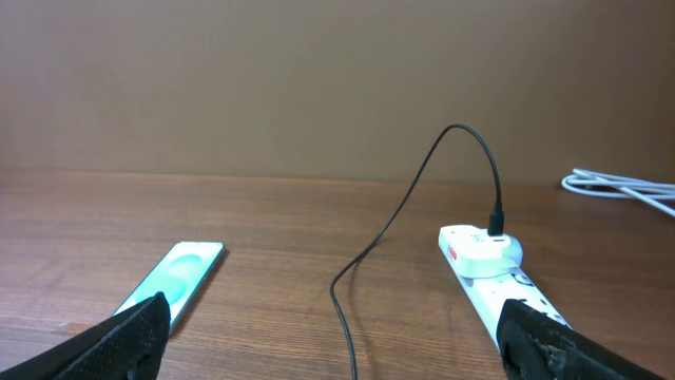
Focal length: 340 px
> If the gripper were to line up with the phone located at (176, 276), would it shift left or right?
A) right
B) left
B
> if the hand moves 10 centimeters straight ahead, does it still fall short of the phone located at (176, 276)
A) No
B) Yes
B
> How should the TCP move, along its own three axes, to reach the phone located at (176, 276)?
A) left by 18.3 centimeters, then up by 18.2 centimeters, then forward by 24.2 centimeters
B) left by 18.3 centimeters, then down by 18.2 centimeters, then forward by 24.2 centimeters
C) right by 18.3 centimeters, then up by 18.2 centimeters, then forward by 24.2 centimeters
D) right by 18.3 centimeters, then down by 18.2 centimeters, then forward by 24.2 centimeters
B
